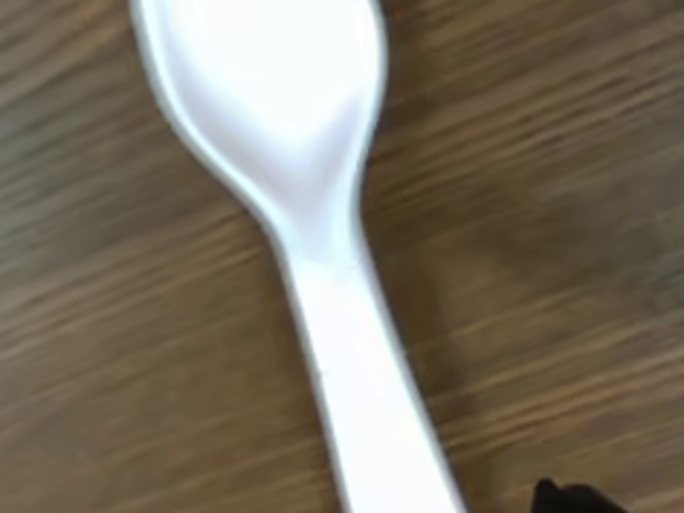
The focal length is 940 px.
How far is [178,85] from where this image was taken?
0.132 metres

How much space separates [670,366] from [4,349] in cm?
11.1

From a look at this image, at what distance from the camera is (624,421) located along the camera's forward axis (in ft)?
0.529

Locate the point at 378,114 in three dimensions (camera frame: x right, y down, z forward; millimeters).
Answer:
(5, -22, 143)

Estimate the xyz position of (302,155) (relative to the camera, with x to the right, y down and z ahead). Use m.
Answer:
(-0.006, -0.015, 0.134)

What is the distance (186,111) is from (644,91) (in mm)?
67

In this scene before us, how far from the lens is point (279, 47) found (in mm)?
129

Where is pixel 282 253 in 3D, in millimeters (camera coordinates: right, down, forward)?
(-9, -1, 140)

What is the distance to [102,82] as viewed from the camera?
142 millimetres

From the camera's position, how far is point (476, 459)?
16.5cm

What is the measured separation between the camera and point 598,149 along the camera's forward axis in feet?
0.473

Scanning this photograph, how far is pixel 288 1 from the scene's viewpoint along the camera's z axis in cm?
12.7

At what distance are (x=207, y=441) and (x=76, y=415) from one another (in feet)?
0.077

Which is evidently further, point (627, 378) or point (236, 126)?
point (627, 378)

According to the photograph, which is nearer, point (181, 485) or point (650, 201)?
point (650, 201)

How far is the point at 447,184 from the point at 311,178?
0.024 meters

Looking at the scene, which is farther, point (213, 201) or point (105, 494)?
point (105, 494)

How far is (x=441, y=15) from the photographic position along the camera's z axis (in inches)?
5.40

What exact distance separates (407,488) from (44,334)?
0.214 feet

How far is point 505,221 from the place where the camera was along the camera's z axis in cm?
14.9

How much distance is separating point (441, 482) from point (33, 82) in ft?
0.299
